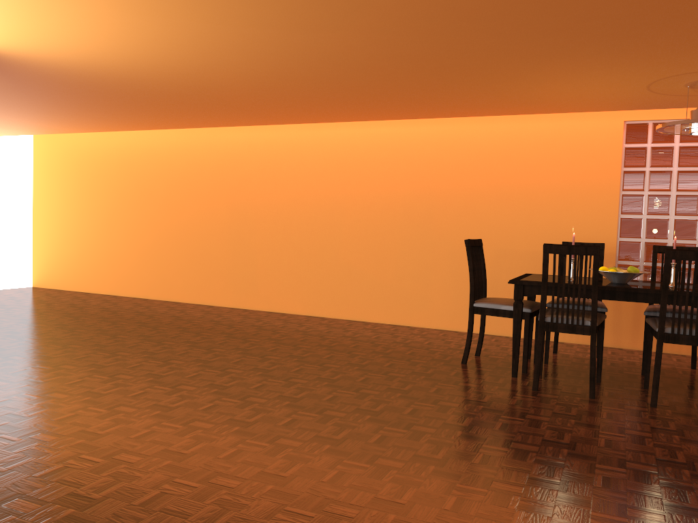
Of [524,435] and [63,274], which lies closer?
[524,435]

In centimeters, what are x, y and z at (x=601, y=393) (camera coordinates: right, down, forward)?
(137, 71, 327)

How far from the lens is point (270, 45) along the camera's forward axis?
9.61ft

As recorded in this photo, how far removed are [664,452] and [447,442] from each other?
86 centimetres

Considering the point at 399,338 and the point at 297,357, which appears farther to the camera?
the point at 399,338

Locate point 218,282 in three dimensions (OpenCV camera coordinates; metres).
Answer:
(-1.32, 0.22, 6.09)

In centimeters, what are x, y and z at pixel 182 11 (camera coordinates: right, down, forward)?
(-69, -103, 249)

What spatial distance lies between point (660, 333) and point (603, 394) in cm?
46

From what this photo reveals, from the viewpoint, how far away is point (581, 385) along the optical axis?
342 cm

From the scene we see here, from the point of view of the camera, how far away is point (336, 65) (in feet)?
10.7

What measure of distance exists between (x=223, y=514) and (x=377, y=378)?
68.6 inches

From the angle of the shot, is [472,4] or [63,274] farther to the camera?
[63,274]

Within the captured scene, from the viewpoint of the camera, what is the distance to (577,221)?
15.4 ft

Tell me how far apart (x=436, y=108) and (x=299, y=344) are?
195 centimetres

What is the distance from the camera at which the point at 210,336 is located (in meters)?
4.48

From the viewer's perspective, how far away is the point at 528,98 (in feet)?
12.7

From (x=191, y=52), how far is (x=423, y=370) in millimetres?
2213

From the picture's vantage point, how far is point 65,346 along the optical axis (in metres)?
3.95

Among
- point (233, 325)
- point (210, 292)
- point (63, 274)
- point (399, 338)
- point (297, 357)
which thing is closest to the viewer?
point (297, 357)

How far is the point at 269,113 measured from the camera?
186 inches

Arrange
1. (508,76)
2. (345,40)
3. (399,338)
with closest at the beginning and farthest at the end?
(345,40)
(508,76)
(399,338)

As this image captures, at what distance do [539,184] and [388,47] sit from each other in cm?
236

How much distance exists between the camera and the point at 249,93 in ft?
13.2
